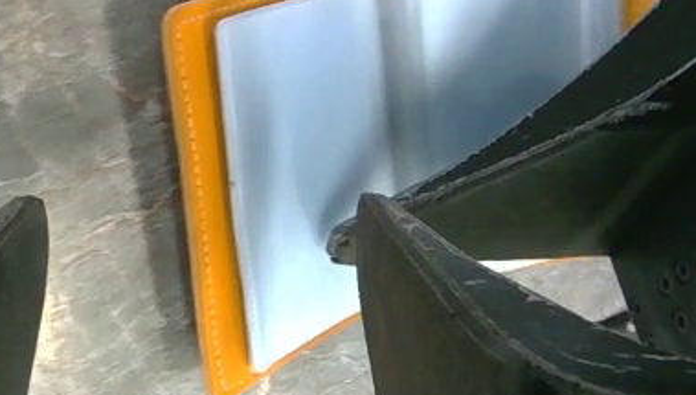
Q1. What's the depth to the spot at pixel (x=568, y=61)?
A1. 10.4 inches

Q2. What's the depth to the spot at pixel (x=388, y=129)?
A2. 9.2 inches

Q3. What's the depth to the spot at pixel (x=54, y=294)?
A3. 7.3 inches

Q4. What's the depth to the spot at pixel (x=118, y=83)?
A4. 7.2 inches

